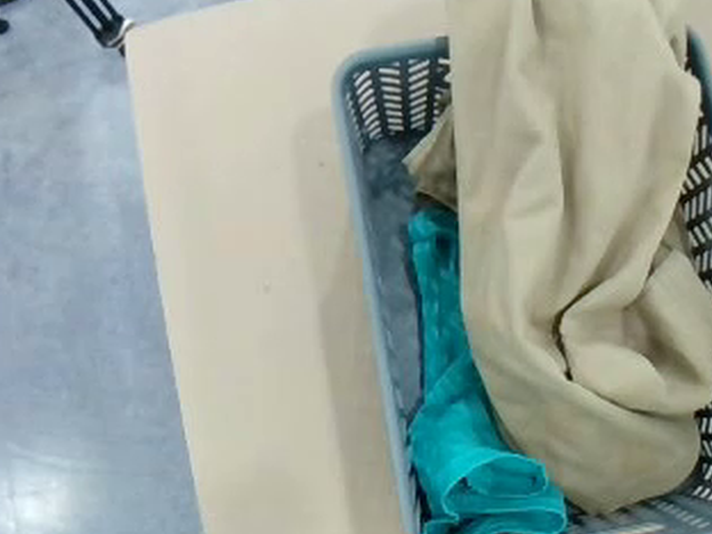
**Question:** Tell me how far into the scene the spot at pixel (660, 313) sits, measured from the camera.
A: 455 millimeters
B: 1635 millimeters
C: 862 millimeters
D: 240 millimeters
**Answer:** A

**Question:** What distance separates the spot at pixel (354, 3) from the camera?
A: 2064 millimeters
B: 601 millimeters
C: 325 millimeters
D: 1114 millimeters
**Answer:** B

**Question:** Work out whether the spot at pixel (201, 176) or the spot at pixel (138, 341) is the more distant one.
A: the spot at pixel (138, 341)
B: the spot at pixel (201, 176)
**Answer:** A

